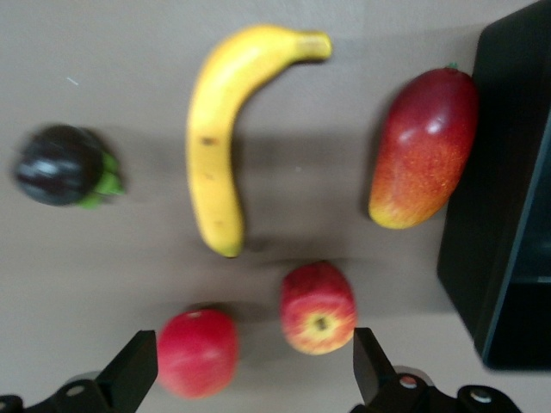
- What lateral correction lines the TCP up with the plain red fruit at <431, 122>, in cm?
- That's 11 centimeters right.
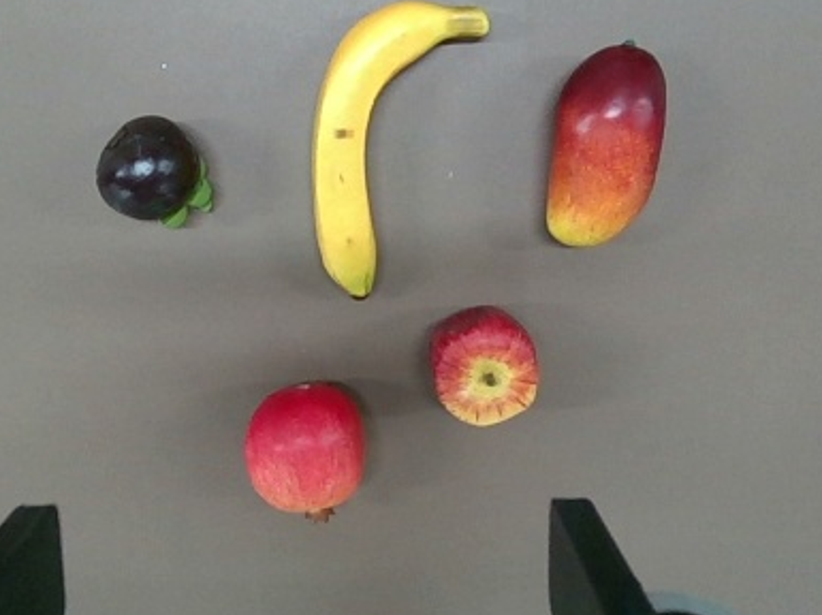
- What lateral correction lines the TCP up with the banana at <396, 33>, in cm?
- That's 3 centimeters right.
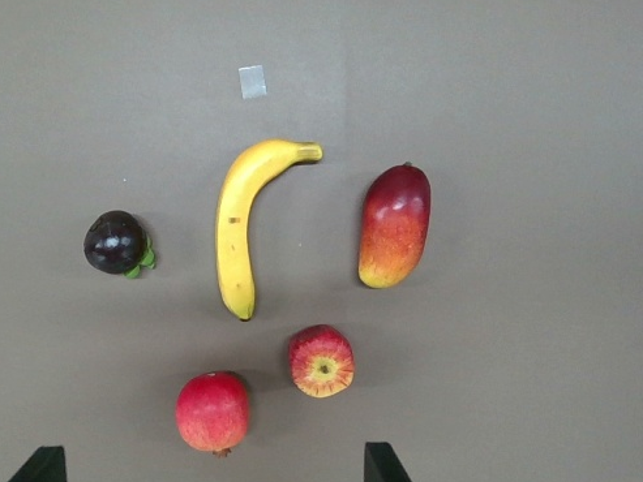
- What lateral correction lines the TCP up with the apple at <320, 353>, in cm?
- That's 8 centimeters right.
